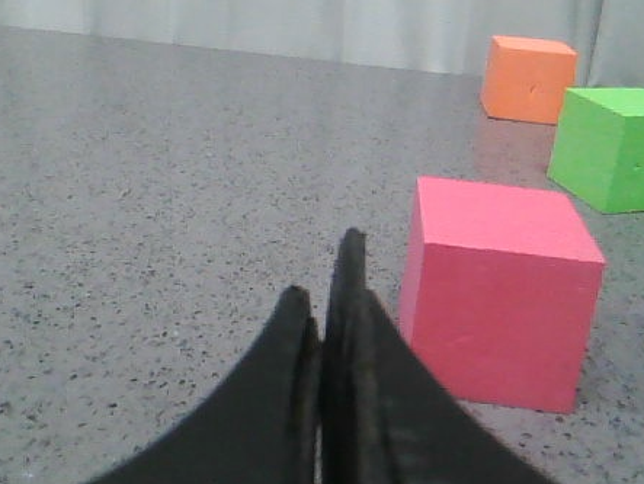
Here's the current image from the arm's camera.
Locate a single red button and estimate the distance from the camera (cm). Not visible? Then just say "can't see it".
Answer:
can't see it
